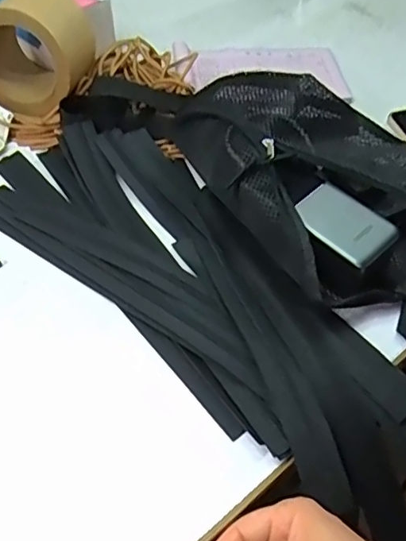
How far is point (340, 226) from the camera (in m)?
0.424
